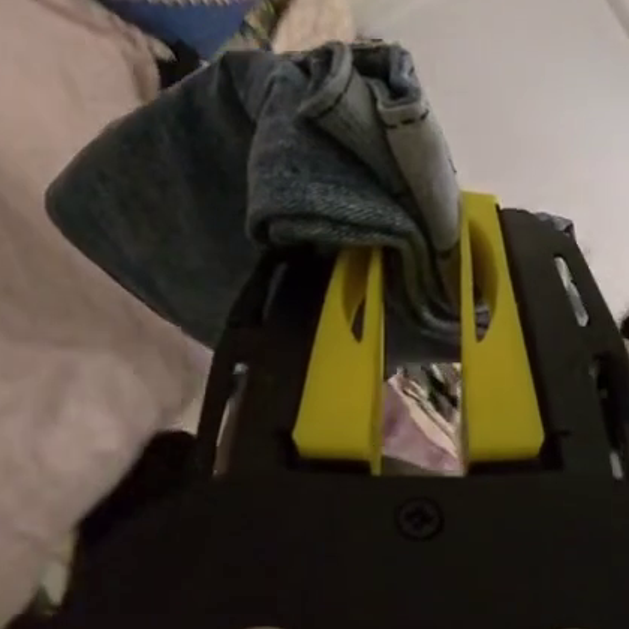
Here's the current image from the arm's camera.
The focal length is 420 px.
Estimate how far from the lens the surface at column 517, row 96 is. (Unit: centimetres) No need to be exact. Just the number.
234
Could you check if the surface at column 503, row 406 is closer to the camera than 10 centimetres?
Yes.
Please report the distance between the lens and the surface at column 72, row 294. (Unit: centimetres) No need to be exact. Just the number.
39
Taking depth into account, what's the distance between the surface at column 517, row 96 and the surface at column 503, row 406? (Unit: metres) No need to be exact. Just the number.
3.00
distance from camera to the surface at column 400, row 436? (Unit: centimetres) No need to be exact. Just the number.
129
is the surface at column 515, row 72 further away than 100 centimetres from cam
Yes.
